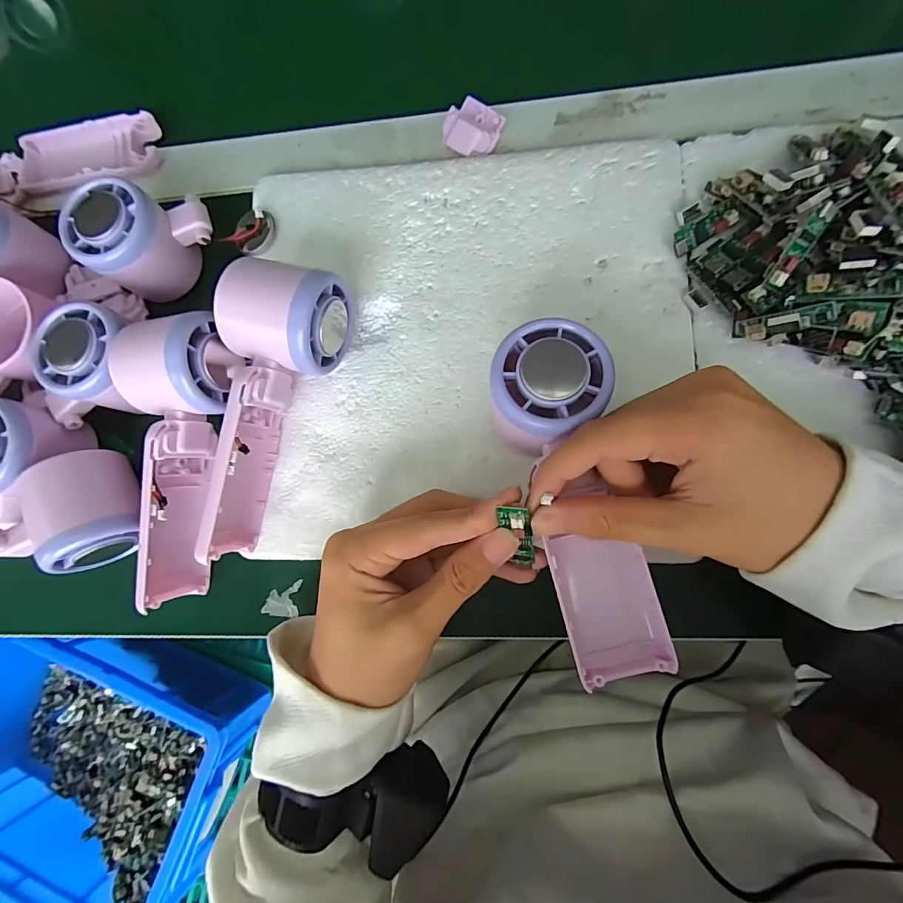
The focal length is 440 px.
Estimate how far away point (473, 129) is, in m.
0.284
